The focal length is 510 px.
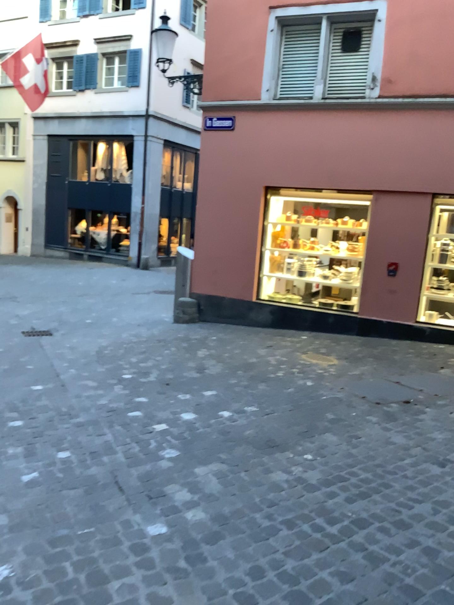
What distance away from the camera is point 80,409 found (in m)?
3.94

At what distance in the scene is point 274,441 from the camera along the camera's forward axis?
11.1 feet

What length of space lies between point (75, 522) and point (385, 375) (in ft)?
11.1

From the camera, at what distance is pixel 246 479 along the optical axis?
112 inches

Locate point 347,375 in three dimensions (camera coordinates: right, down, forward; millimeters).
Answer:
(1175, 773, 4906)

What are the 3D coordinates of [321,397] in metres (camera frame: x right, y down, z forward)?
(0.81, 0.86, 4.31)

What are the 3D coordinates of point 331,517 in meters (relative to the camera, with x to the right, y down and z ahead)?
(0.51, 1.07, 2.44)

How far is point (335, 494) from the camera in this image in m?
2.69

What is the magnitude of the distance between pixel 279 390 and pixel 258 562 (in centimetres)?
250

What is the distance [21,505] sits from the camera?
8.07 ft

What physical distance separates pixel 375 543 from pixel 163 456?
1.39 metres

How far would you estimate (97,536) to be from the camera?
2221 millimetres

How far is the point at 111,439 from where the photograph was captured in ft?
11.0

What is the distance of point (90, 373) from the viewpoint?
498cm

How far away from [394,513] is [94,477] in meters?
1.59

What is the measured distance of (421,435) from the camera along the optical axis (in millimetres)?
3520

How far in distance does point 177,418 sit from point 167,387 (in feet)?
2.71
